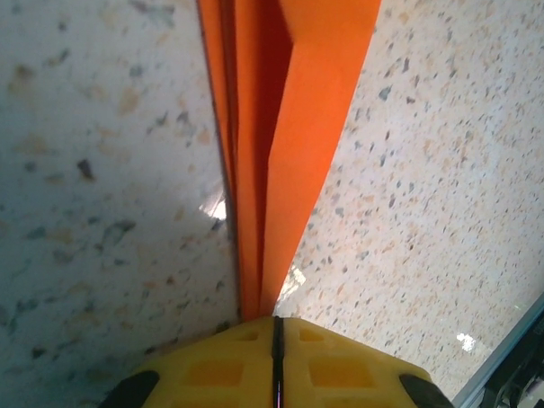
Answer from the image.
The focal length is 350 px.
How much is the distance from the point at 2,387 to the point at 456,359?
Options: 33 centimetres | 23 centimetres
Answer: 23 centimetres
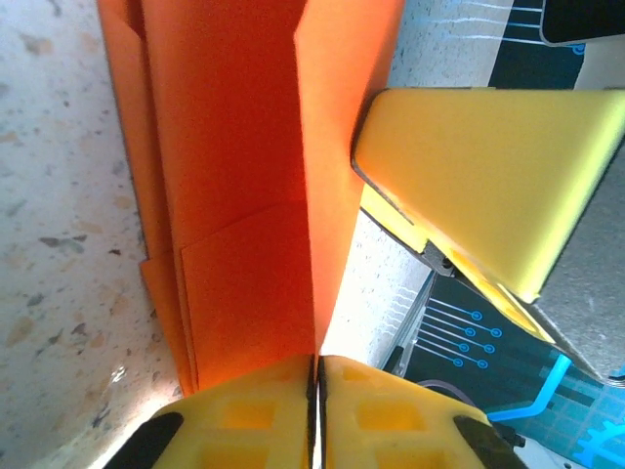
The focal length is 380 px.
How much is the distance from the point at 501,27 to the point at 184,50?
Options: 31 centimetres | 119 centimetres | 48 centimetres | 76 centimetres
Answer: 48 centimetres
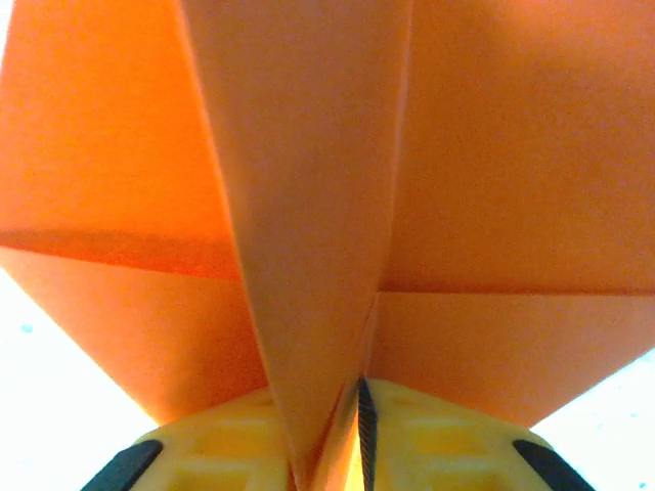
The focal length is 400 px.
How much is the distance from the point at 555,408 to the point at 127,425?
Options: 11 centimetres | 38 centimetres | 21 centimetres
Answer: 11 centimetres
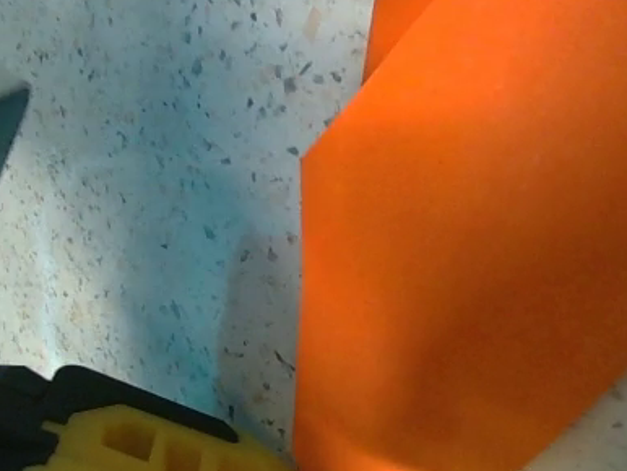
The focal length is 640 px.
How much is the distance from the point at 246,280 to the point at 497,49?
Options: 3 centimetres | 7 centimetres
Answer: 7 centimetres
